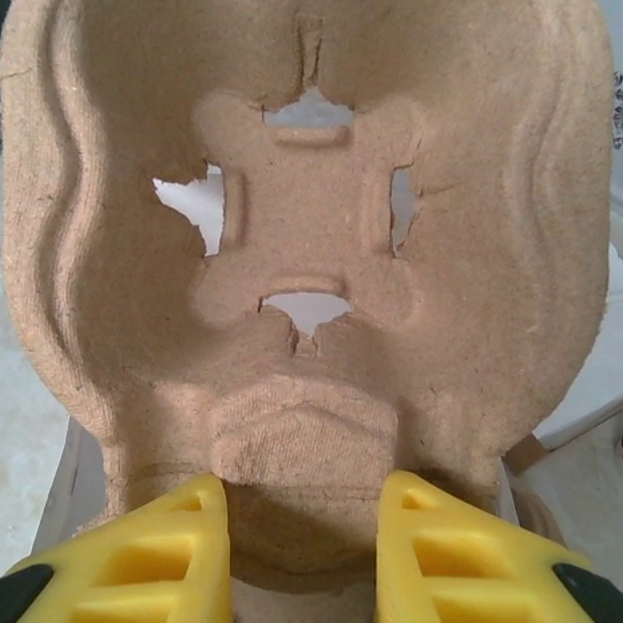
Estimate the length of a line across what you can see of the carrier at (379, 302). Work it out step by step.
Actual size ~ 9.8 cm
Opposite edges: (8, 302), (603, 302)
Apparent size = 603 - 8 = 595 px
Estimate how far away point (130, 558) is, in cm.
7.1
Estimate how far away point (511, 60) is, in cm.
9.3
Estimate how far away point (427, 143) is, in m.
0.12
